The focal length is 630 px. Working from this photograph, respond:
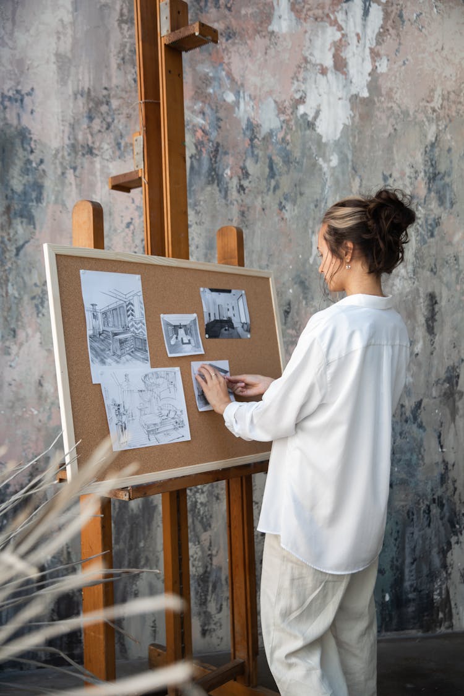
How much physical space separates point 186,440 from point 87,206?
729 mm

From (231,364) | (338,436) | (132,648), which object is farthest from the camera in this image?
(132,648)

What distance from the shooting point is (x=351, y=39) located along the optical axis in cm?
315

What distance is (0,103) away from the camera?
2814 mm

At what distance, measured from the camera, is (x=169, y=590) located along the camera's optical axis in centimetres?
198

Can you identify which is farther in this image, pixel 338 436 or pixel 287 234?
pixel 287 234

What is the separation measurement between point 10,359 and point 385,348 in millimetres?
1835

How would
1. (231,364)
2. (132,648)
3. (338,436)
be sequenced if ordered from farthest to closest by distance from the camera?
(132,648)
(231,364)
(338,436)

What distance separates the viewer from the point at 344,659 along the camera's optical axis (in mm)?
1763

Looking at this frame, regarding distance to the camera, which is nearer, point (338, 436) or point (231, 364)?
point (338, 436)

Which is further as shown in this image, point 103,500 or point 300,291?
point 300,291

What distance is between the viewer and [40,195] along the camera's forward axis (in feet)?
9.38

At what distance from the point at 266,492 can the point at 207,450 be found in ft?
0.89

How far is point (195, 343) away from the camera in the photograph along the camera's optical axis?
192 cm

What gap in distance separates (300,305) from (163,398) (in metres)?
1.54

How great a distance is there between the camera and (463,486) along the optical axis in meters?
3.25

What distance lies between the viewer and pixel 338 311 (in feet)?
5.12

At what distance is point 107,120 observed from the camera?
9.68 ft

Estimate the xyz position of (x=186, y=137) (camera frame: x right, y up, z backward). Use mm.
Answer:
(-222, 1028, -3059)

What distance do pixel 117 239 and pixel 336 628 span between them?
6.48 ft

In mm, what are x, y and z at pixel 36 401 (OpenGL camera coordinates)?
(-883, -243, -2830)

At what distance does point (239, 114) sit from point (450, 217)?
1200 mm

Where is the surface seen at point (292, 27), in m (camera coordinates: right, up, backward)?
(0.30, 1.60, -3.13)
